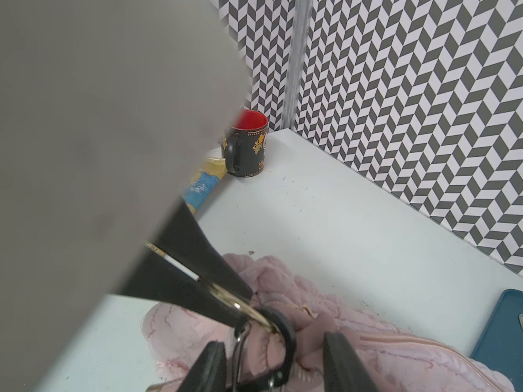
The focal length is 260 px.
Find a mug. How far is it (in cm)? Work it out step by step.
Position in the image: (244, 140)
Edge pixels: (239, 176), (248, 109)
Apparent span = sqrt((248 - 239)**2 + (176 - 109)**2) = 68 px
Real span ~ 14.4 cm
Depth = focal length * real span / apparent span = 260 * 14.4 / 68 = 55.1 cm
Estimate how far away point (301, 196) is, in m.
0.574
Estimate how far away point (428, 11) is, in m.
0.446
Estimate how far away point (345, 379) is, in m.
0.069
